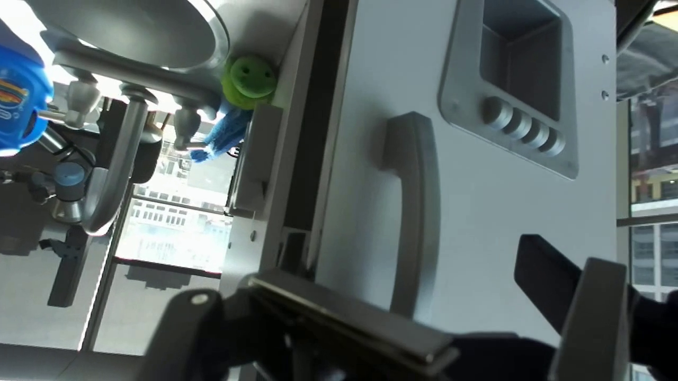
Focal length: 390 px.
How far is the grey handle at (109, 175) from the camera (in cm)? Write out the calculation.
Actual size ≈ 14.3 cm
Edge pixels: (90, 234), (136, 97)
Apparent size = sqrt((136 - 90)^2 + (234 - 97)^2) = 145 px
Depth = focal length * actual size / apparent size = 390 * 14.3 / 145 = 38.5 cm
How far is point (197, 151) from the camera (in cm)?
42.7
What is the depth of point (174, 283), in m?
3.60
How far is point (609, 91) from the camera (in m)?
0.29
